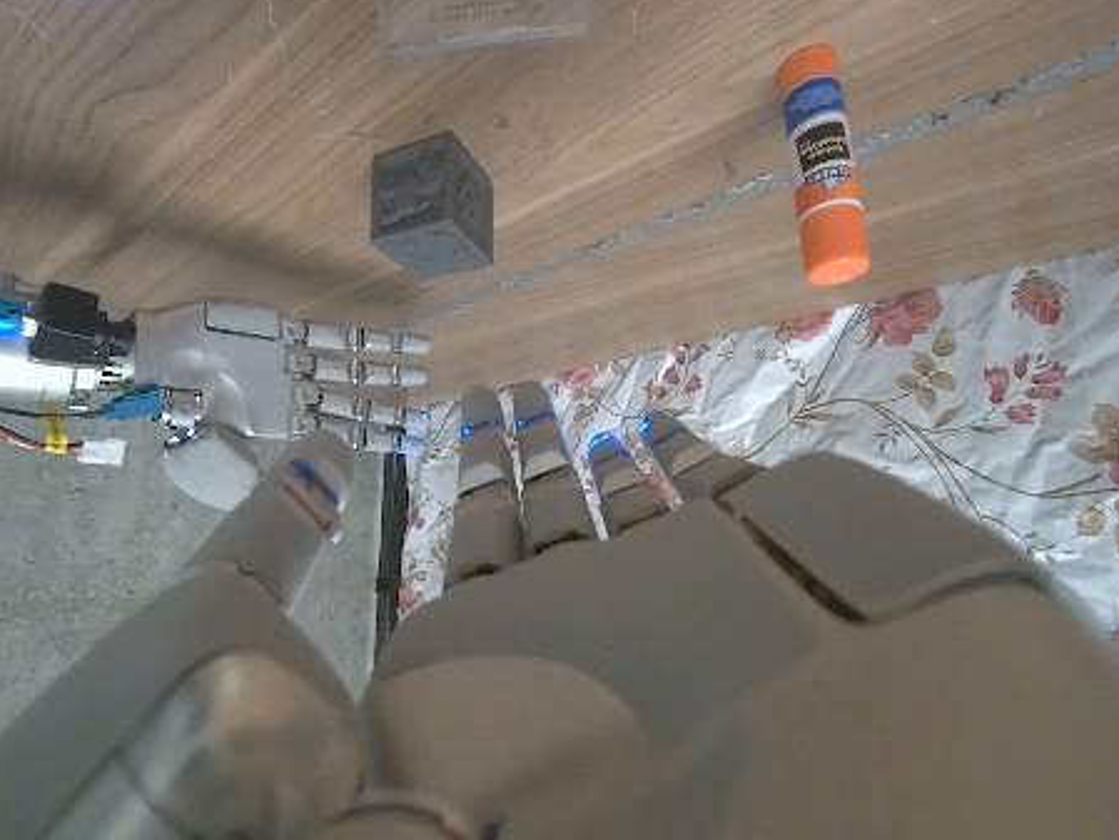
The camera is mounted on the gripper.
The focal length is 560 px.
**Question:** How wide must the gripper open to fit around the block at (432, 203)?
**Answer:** 0.072 metres.

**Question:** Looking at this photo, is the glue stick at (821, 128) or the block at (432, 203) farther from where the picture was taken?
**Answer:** The block.

